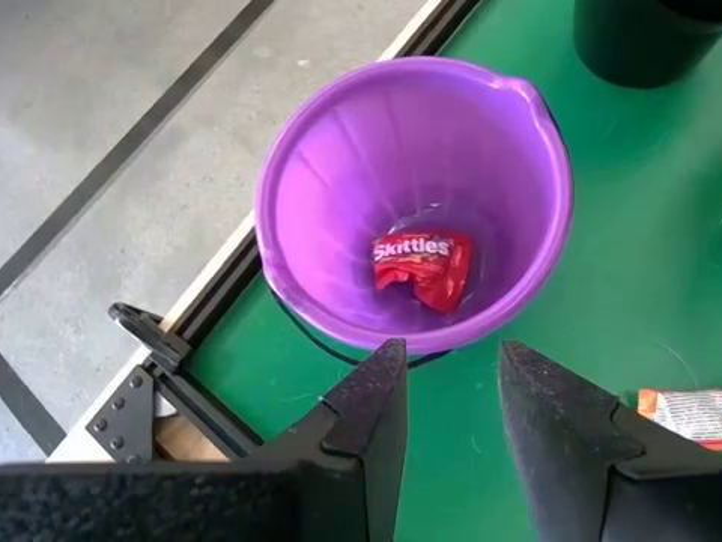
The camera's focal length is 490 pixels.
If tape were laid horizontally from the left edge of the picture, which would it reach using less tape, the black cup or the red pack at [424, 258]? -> the red pack
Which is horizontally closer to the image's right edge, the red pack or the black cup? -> the black cup
